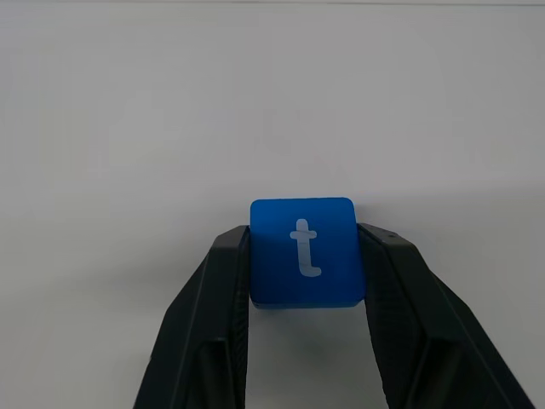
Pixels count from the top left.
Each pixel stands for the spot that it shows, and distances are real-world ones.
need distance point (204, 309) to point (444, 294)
46 millimeters

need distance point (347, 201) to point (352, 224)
7 millimeters

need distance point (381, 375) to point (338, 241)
34 millimeters

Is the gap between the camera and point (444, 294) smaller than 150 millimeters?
yes

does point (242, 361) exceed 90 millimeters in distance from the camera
no

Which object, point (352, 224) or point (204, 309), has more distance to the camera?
point (352, 224)

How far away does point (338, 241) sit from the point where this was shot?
93 millimeters

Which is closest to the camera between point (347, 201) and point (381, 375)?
point (381, 375)

